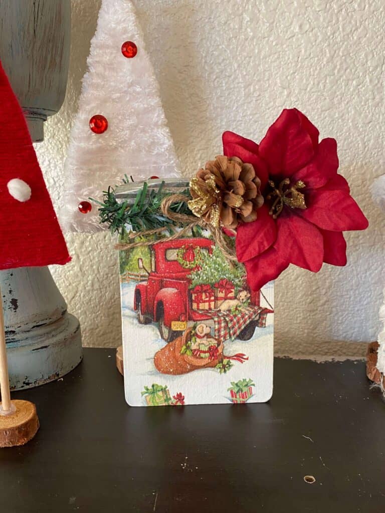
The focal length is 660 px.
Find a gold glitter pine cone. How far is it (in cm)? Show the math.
Pixel: (226, 192)
Edge pixels: (191, 195), (259, 190)
Apparent span = √((259 − 191)² + (195 − 190)²) = 68 px
Actual span ≈ 4.1 cm
Distance from the camera = focal length × actual span ÷ apparent span = 660 × 4.1 ÷ 68 = 39.8 cm
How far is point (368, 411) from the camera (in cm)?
44.6
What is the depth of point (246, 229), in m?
0.40
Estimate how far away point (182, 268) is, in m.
0.44
